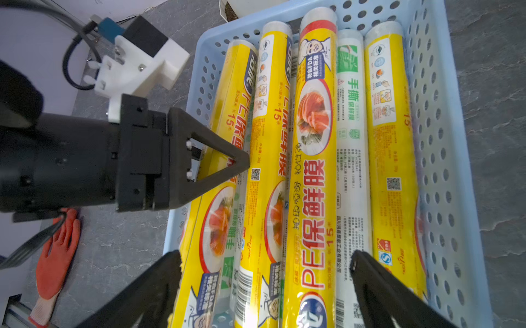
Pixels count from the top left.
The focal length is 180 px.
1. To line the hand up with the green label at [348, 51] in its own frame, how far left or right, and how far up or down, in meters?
It's 0.090 meters to the right and 0.097 meters up in the gripper's frame.
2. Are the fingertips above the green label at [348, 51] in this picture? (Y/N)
N.
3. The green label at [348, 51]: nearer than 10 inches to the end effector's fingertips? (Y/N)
Y
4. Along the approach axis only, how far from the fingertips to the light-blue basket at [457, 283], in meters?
Roughly 0.014 meters.
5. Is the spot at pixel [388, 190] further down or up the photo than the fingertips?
In the photo, the spot at pixel [388, 190] appears further up.
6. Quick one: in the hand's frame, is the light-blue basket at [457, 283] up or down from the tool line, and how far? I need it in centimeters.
It's 3.6 centimeters down.
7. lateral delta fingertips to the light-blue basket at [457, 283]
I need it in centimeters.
Something like 13.0 centimeters to the right.
